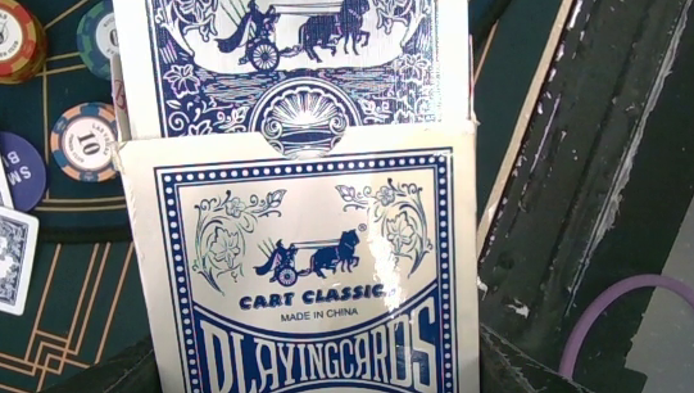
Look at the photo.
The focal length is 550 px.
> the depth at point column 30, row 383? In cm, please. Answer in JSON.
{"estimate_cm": 32.4}
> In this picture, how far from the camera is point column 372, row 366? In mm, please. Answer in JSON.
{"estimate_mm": 106}
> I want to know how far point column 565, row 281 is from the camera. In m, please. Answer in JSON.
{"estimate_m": 0.333}
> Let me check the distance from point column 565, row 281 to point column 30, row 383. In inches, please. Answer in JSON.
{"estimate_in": 13.0}
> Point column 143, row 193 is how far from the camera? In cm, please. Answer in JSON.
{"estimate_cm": 9.9}
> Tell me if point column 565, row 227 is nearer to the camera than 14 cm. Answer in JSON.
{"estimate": false}
